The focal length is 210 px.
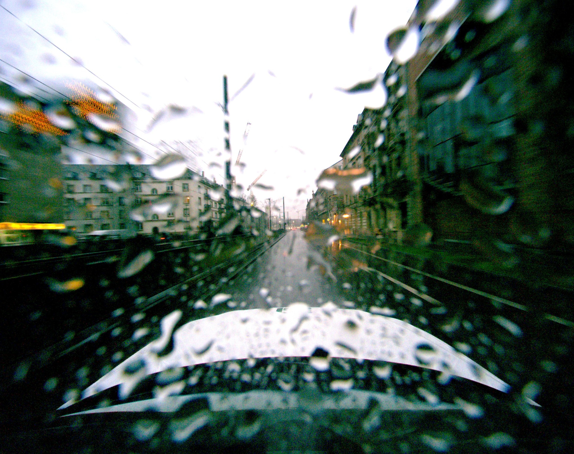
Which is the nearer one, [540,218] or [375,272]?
[375,272]

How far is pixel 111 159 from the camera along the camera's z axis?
333 cm

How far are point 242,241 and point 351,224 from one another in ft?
106

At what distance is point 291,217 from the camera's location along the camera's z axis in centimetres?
6046

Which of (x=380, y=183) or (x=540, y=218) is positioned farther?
(x=380, y=183)

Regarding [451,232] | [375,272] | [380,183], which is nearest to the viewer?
[375,272]

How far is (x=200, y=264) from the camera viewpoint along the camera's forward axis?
18.4 ft

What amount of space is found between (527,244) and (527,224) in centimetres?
90

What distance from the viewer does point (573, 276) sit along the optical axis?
5427 mm

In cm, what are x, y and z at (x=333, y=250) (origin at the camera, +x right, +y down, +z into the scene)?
(864, 500, 4363)

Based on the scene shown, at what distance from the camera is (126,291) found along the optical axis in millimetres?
3107

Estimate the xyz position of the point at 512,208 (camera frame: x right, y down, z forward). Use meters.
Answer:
(11.42, -0.87, 11.06)

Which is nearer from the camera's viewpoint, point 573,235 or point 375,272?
point 375,272

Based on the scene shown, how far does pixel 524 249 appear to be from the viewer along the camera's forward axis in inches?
376

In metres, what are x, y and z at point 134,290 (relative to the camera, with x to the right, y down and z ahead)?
(-2.39, 0.98, 3.29)

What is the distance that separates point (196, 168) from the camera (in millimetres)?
6641

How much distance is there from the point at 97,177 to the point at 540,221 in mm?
72426

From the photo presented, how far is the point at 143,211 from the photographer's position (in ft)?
173

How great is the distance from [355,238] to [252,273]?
63.4 ft

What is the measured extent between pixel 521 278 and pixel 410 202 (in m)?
13.8

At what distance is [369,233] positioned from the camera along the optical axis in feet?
96.9

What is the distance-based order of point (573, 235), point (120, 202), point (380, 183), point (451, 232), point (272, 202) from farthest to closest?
1. point (272, 202)
2. point (380, 183)
3. point (451, 232)
4. point (573, 235)
5. point (120, 202)

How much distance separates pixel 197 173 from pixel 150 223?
56.4m
